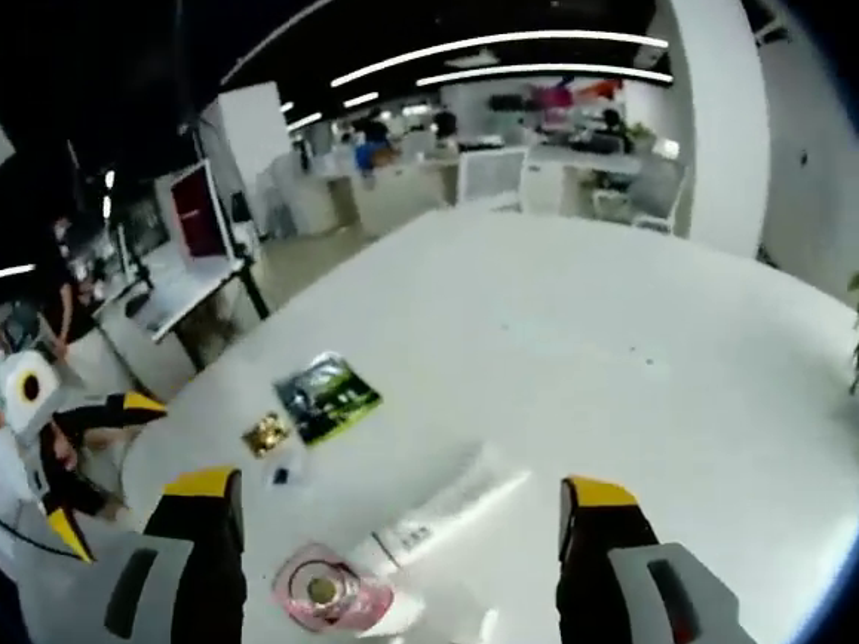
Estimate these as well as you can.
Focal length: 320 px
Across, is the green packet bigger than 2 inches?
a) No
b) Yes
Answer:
b) Yes
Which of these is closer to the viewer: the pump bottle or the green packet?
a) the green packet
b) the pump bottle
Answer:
b) the pump bottle
